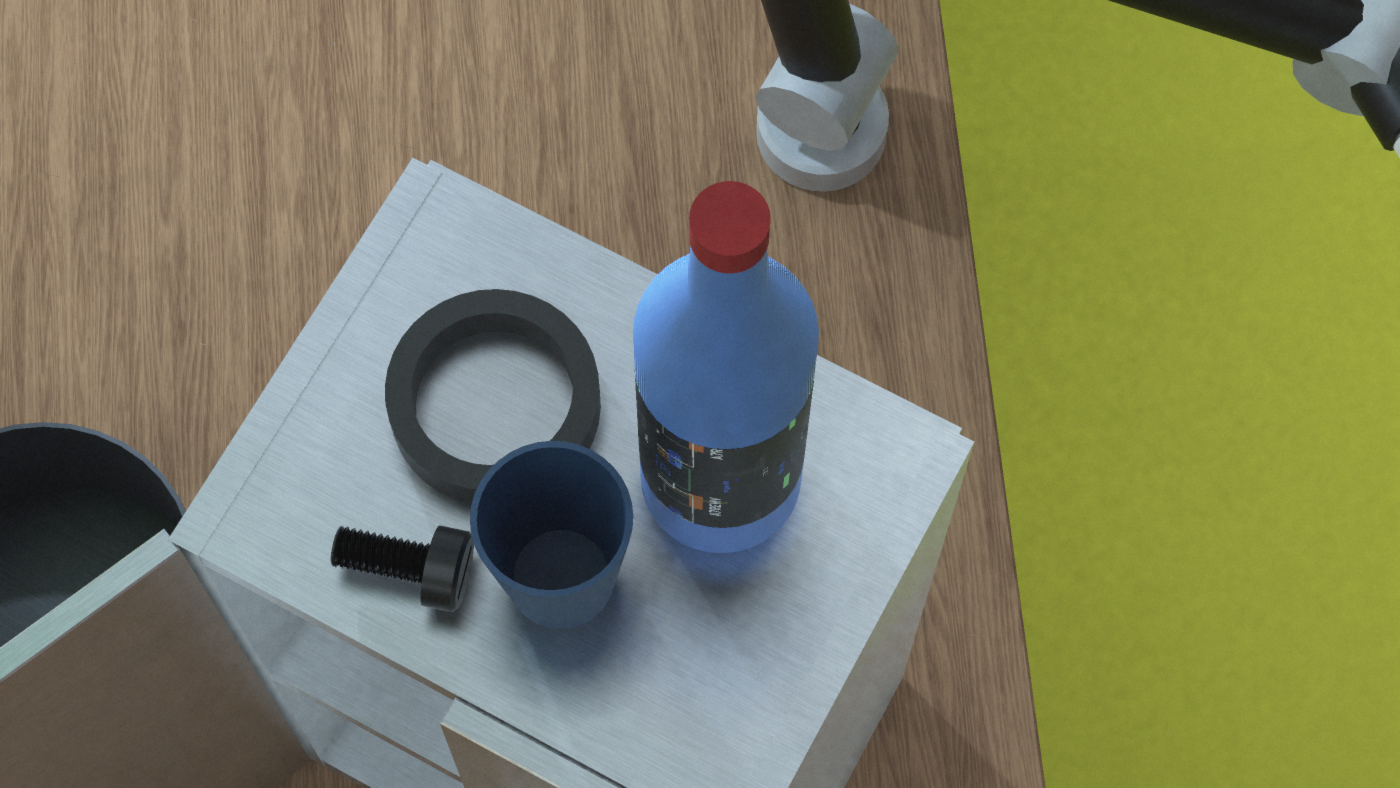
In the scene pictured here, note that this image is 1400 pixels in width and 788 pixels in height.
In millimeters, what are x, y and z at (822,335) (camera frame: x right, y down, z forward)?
(82, -39, 1785)

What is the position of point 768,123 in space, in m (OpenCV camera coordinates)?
(0.046, -0.182, 1.800)

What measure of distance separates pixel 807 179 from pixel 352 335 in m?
0.577

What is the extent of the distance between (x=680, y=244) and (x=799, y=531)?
0.578 m

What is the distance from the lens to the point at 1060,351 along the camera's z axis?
269.9cm

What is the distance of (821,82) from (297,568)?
60.3 centimetres

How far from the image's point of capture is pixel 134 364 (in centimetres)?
177.6

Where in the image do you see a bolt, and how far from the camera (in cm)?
(412, 561), 122.5 cm

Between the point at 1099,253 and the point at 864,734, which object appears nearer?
the point at 864,734

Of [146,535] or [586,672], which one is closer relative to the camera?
[586,672]

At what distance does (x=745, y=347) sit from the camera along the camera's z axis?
3.443ft

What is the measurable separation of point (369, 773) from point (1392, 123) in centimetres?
75.9

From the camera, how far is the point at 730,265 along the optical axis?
3.237 feet

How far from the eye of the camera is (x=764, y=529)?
1.236 metres

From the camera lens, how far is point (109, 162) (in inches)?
71.92

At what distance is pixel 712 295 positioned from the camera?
1.017 metres

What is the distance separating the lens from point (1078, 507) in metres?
2.642
